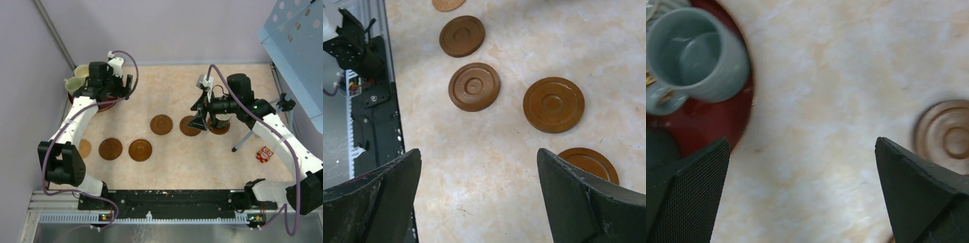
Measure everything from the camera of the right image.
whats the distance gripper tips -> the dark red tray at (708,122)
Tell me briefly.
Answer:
The dark red tray at (708,122) sits 9.3 inches from the gripper's fingertips.
